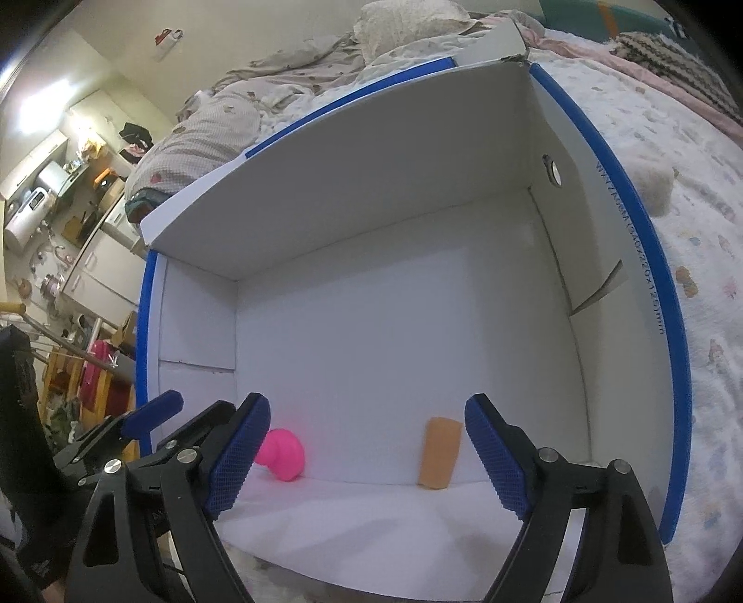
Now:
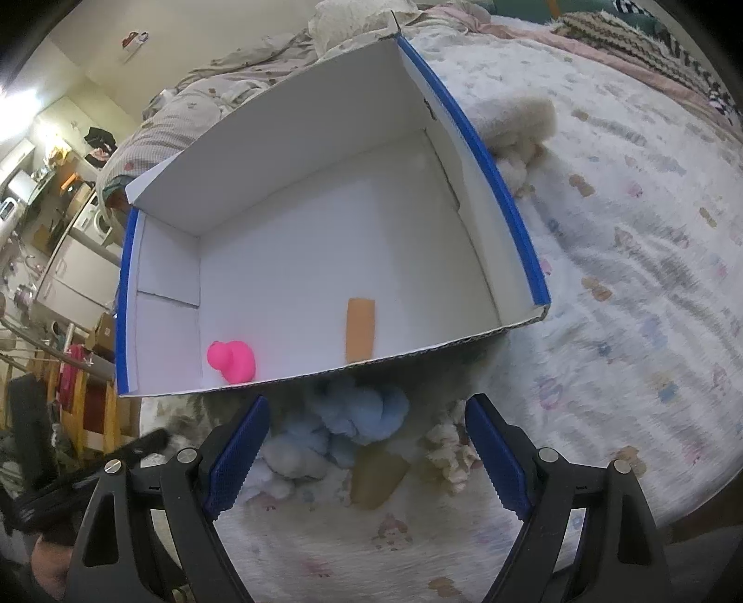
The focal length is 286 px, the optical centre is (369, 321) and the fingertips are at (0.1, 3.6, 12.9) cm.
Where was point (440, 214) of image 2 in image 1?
[550, 318]
